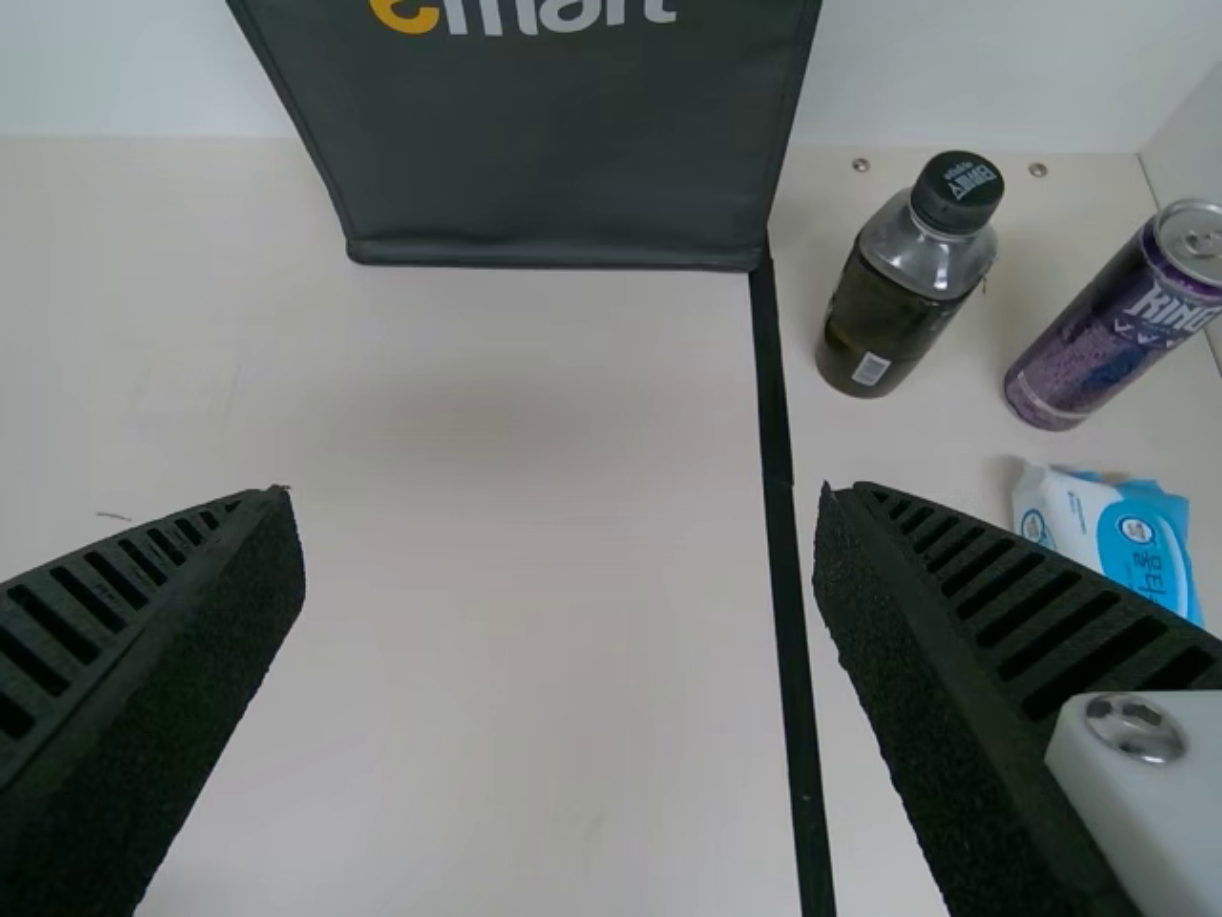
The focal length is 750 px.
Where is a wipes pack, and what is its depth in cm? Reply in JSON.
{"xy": [1108, 537], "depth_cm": 42.2}
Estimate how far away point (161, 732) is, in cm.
7.6
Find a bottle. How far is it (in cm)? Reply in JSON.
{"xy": [907, 277], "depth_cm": 40.2}
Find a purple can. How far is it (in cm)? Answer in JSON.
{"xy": [1117, 325], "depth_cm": 40.4}
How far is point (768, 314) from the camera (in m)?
0.536
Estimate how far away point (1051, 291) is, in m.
0.553
